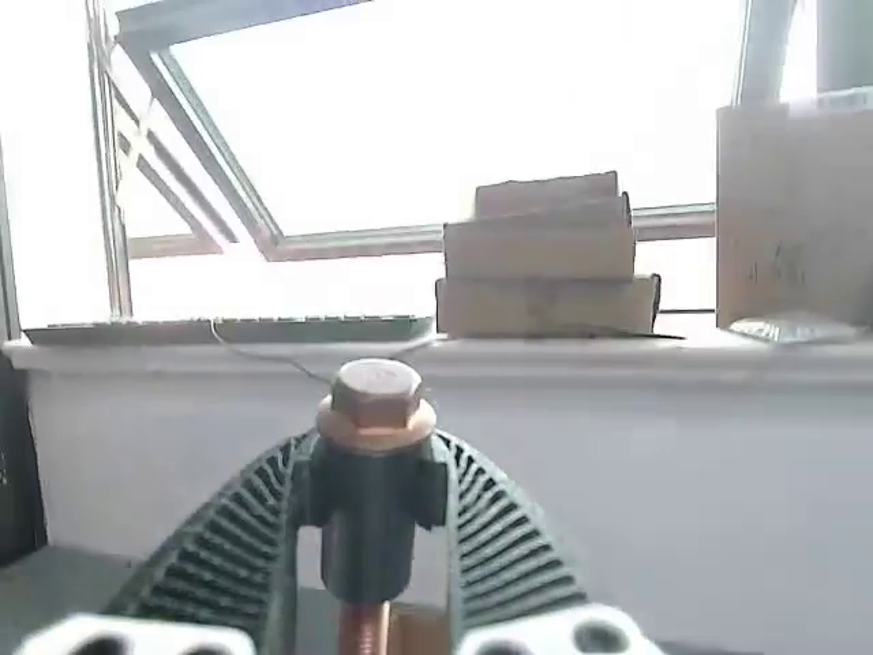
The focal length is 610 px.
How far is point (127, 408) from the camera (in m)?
0.67
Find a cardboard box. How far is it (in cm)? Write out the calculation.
Pixel: (795, 163)
Edges: (794, 104), (794, 310)
Apparent size = 310 - 104 = 206 px
Real size ≈ 15.9 cm
Depth = focal length × real size / apparent size = 610 × 15.9 / 206 = 47.1 cm
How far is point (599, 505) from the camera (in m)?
0.52
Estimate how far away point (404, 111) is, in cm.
73.3
